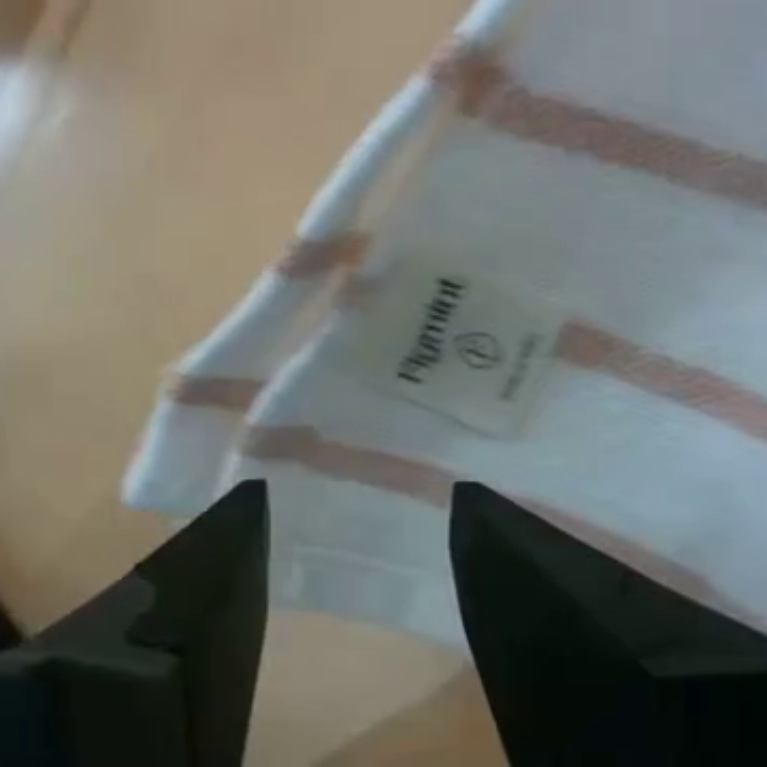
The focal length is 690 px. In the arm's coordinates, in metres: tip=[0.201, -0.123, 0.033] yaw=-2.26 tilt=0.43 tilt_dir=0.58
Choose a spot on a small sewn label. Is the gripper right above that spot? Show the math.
Small sewn label: pixel (476, 350)
Spot straight below the gripper: (420, 444)
Offset right in the picture ≈ 0.010 m
Offset up in the picture ≈ 0.020 m
Picture right, in the arm's axes = (cos(yaw), sin(yaw)) = (cos(-2.26), sin(-2.26)) = (-0.636, -0.772)
Picture up, in the arm's axes = (-sin(yaw), cos(yaw)) = (0.772, -0.636)
Move = offset right * picture right + offset up * picture up = 0.010 * (-0.636, -0.772) + 0.020 * (0.772, -0.636) = (0.009, -0.020) m
Target = tip + move = (0.201, -0.123) + (0.009, -0.020) = (0.210, -0.143) m
Length of the move = sqrt(0.009^2 + (-0.020)^2) = 0.022 m
Lined up (within 0.02 m)? 0.022 >= 0.02, so no
